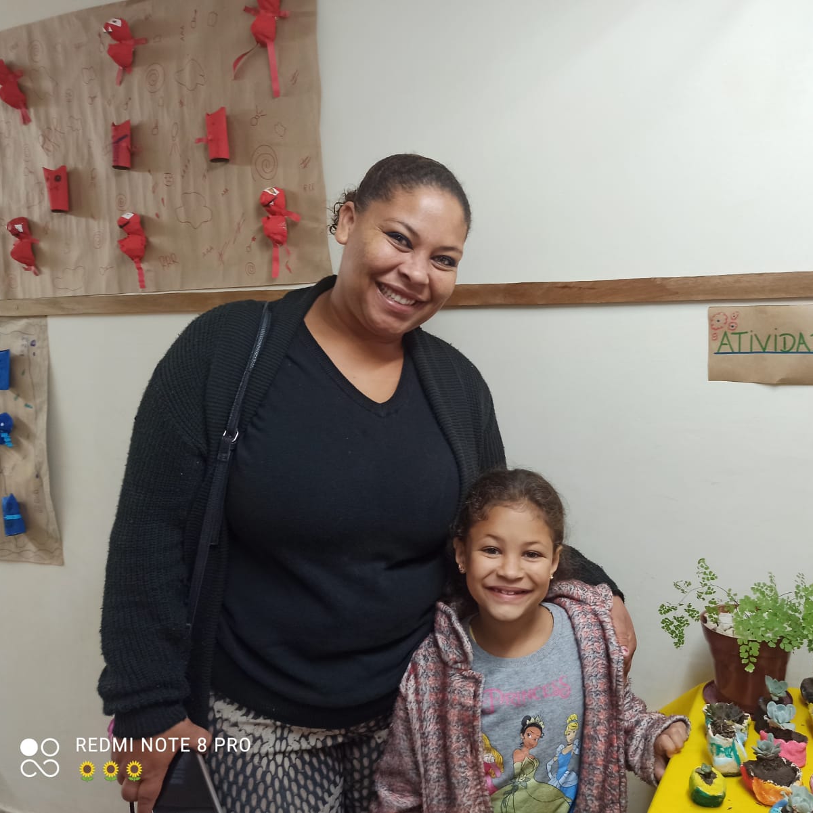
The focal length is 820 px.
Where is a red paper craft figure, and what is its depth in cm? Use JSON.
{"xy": [275, 222], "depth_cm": 138.6}
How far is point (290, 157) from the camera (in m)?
1.399
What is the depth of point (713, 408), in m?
1.213
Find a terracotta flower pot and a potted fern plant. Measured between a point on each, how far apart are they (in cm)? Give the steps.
Terracotta flower pot: at (736, 670), depth ≈ 109.3 cm
Potted fern plant: at (770, 630), depth ≈ 103.3 cm
Difference across the image ≈ 7.4 cm
Depth difference = 109.3 - 103.3 = 6.0 cm
Total distance = √(difference across the image² + depth difference²) = √(7.4² + 6.0²) = 9.5 cm
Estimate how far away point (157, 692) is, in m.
0.930
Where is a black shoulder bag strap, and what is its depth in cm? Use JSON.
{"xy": [221, 471], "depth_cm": 95.4}
